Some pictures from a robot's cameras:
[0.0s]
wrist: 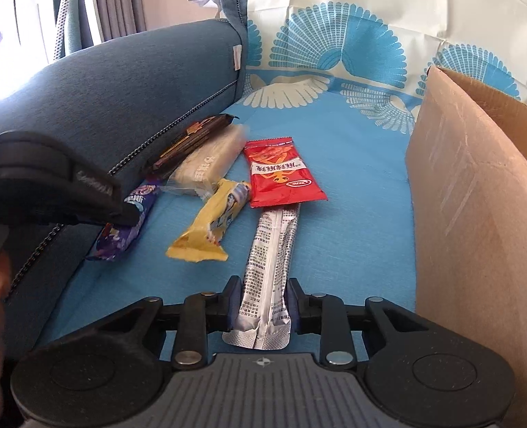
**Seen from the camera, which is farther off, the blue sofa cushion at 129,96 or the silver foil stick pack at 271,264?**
the blue sofa cushion

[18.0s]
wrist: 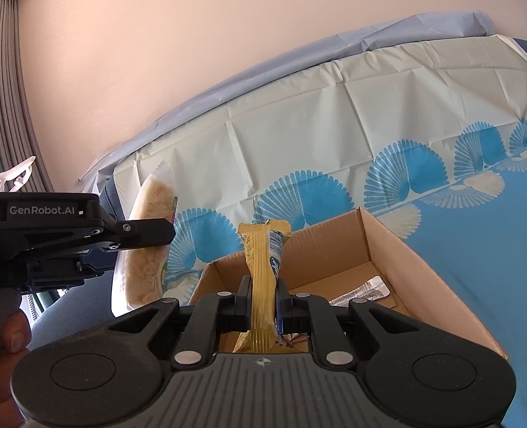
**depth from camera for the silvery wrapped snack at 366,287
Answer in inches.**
roughly 13.5 inches

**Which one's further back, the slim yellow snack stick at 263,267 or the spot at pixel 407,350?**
the slim yellow snack stick at 263,267

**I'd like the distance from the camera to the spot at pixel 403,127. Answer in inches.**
roughly 23.3 inches

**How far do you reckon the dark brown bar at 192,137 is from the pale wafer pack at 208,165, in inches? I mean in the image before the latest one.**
roughly 1.9 inches

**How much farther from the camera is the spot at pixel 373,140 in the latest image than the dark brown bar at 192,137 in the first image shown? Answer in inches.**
13.6 inches

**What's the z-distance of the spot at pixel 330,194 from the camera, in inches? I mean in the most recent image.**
roughly 25.0 inches

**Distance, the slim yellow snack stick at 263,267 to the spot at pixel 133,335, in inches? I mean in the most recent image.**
roughly 3.1 inches

